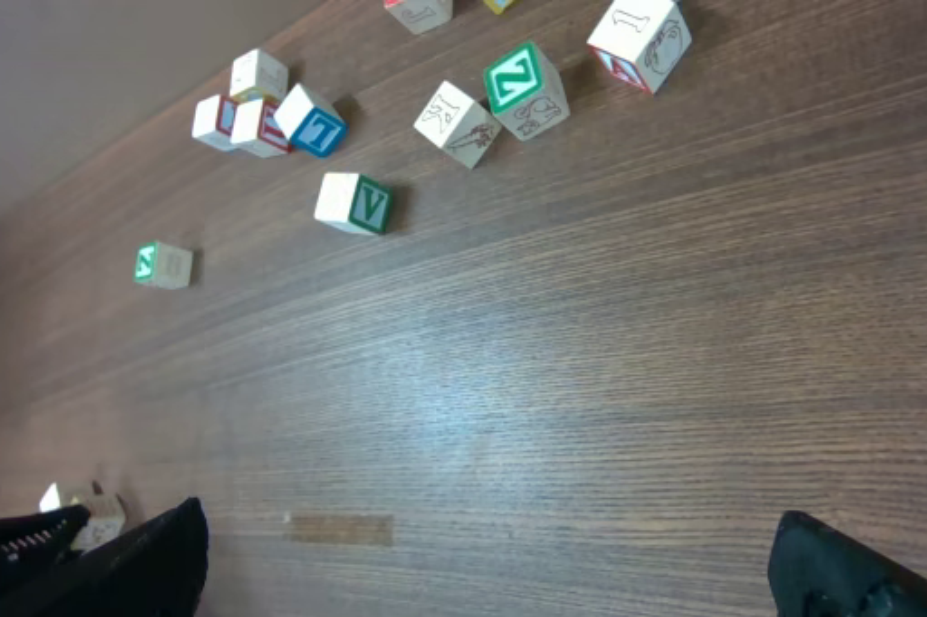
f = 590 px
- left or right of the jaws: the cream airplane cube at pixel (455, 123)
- Left
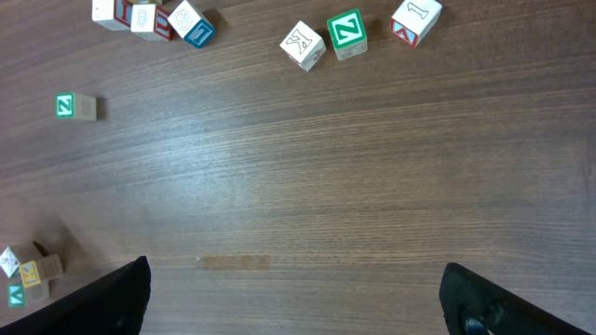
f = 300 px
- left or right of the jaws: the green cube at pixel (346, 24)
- Right
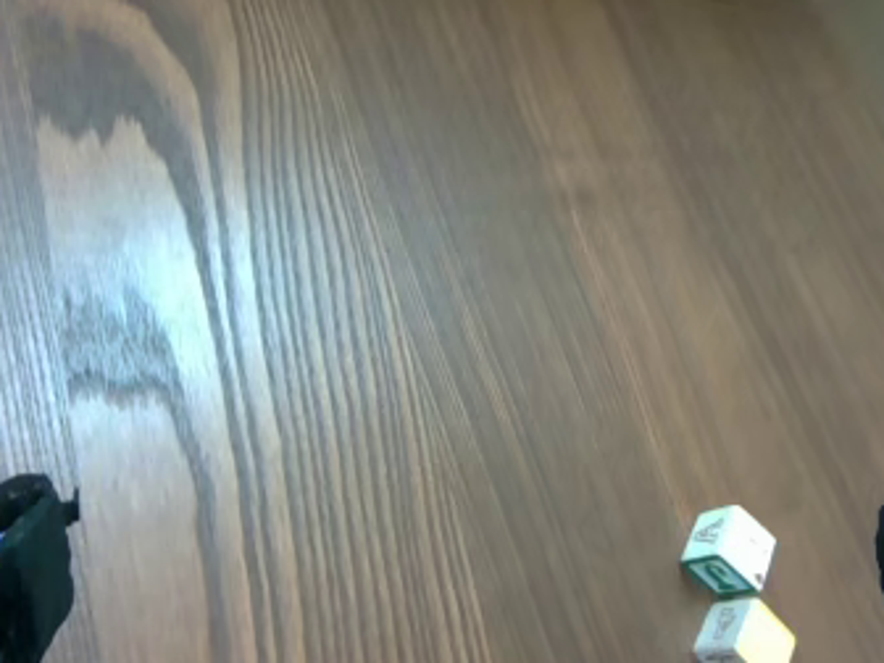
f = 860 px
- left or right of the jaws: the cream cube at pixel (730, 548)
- Right
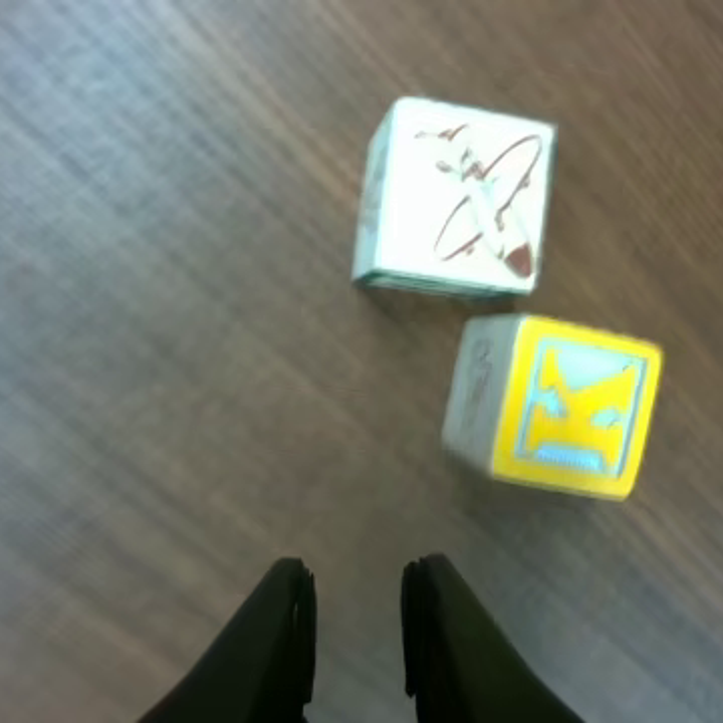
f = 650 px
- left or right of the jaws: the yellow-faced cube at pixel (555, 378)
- Right
